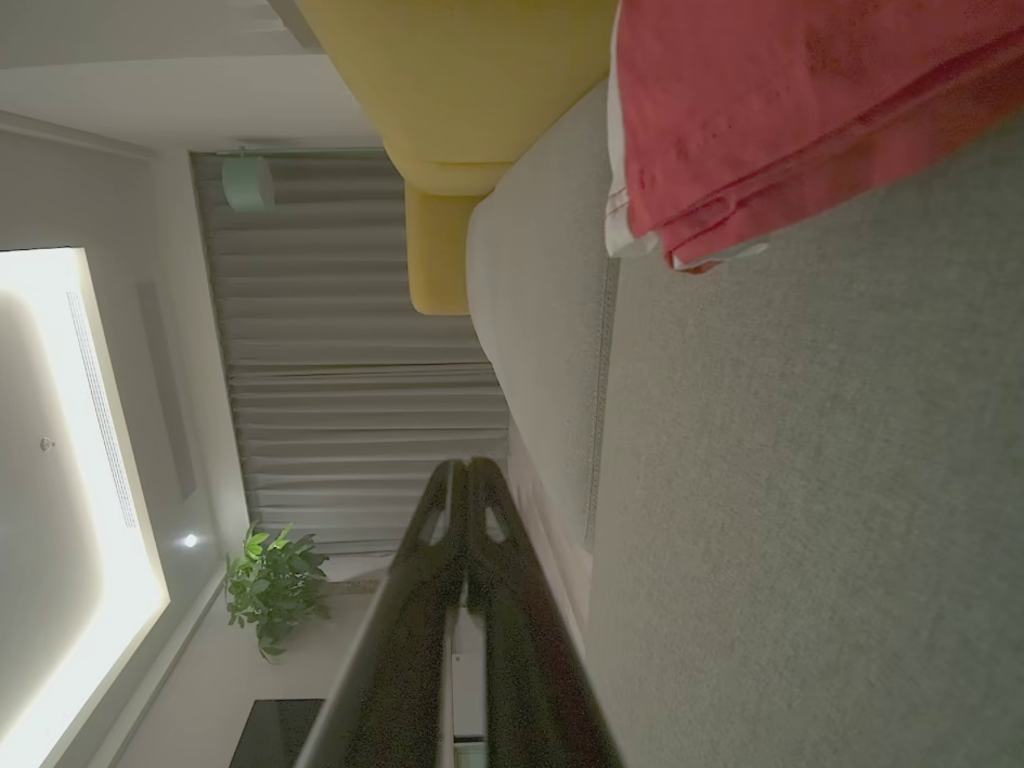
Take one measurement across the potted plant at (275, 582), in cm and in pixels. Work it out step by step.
True size ≈ 70.9 cm
Edges: (274, 539), (279, 655)
Apparent size = √((279 − 274)² + (655 − 539)²) = 116 px
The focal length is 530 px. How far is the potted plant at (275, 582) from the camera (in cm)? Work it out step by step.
Depth = focal length × true size ÷ apparent size = 530 × 70.9 ÷ 116 = 323.9 cm
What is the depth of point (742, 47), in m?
0.115
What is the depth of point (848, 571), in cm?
15.4
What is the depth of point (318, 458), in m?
4.055
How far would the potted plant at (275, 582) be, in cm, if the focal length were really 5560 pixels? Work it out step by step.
Depth = focal length × true size ÷ apparent size = 5560 × 70.9 ÷ 116 = 3398.3 cm
